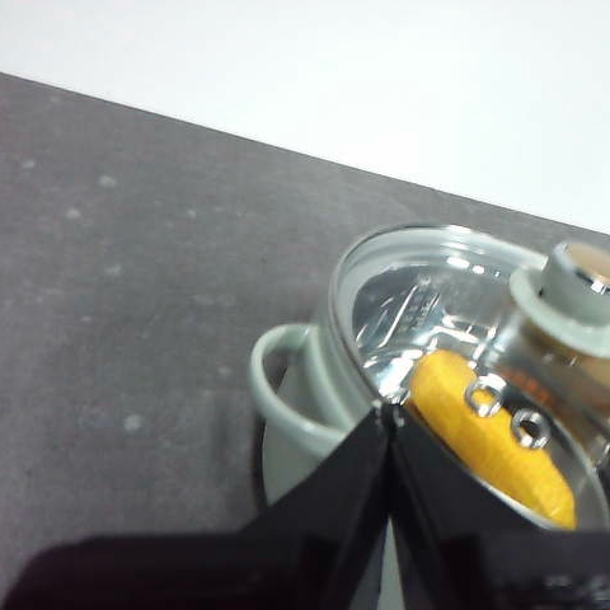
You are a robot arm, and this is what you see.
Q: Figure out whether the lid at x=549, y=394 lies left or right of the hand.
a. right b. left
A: a.
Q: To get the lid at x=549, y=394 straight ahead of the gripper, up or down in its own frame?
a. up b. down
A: b.
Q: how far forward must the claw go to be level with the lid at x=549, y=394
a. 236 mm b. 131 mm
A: a.
